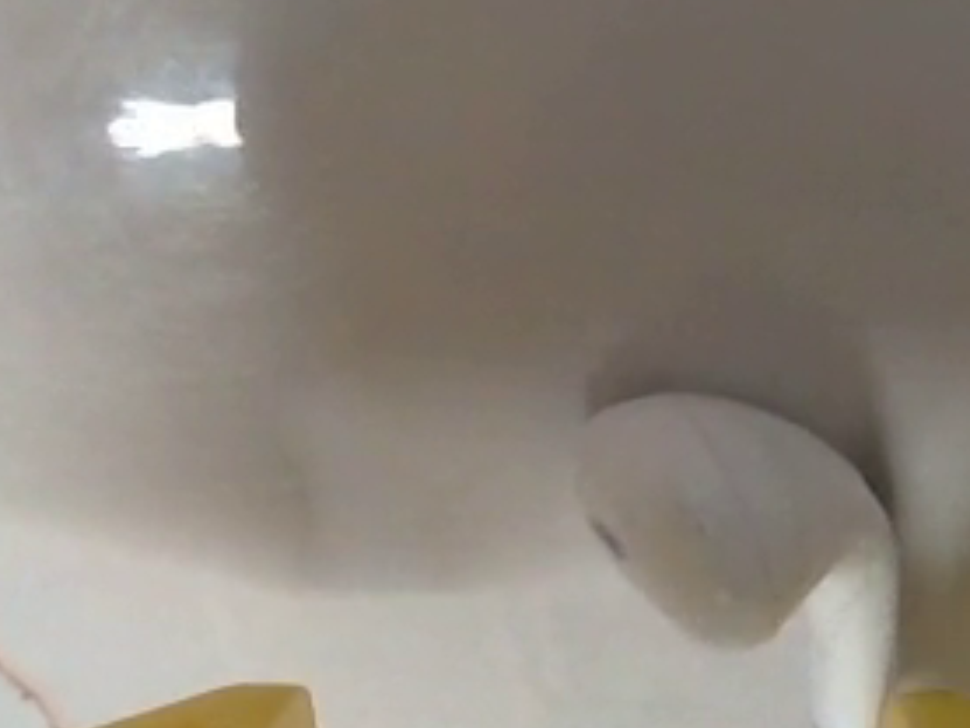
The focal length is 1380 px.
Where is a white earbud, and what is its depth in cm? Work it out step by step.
Position in the image: (730, 512)
Endpoints: (692, 631), (830, 450)
Size in the image = √((830 − 692)² + (631 − 450)²) = 228 px
True size ≈ 1.4 cm
Distance = focal length × true size ÷ size in the image = 1380 × 1.4 ÷ 228 = 8.5 cm
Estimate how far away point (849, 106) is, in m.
0.071
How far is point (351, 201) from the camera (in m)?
0.080
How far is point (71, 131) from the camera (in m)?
0.081
